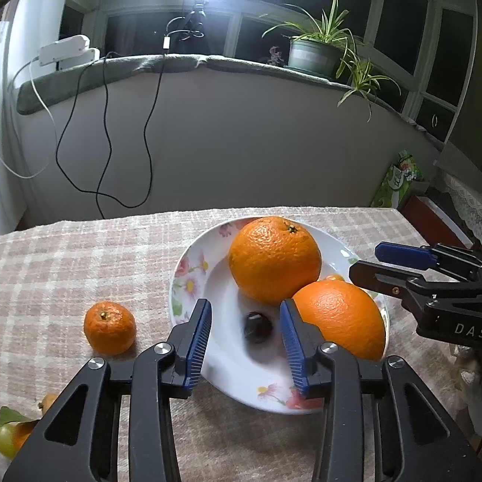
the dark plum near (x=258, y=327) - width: 2.1 cm
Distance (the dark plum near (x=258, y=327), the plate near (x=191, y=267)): 6.7 cm
